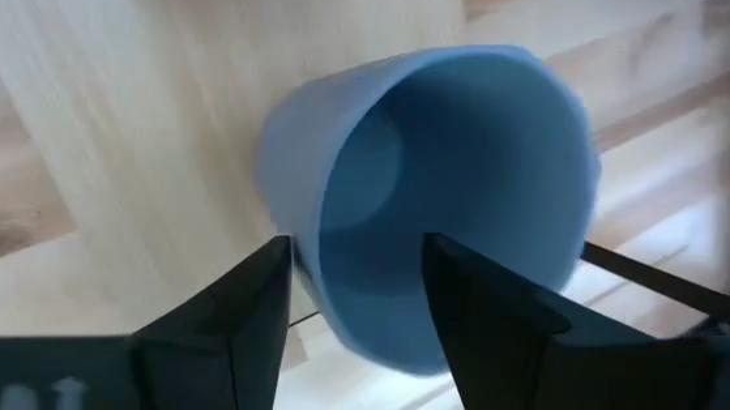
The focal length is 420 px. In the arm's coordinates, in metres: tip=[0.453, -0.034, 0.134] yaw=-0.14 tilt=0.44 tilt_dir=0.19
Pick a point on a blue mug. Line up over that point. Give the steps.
Blue mug: at (432, 141)
Going straight down, the gripper lands at: (261, 185)
Gap right in the picture ≈ 0.064 m
Gap up in the picture ≈ 0.019 m
Picture right, in the arm's axes = (cos(yaw), sin(yaw)) = (cos(-0.14), sin(-0.14)) = (0.990, -0.140)
Picture up, in the arm's axes = (-sin(yaw), cos(yaw)) = (0.140, 0.990)
Move = gap right × picture right + gap up × picture up = 0.064 × (0.990, -0.140) + 0.019 × (0.140, 0.990) = (0.066, 0.010) m
Target = tip + move = (0.453, -0.034) + (0.066, 0.010) = (0.519, -0.024) m
Distance to move = √(0.066² + 0.010²) = 0.067 m
Lined up to begin with (within 0.02 m)? 0.067 ≥ 0.02, so no
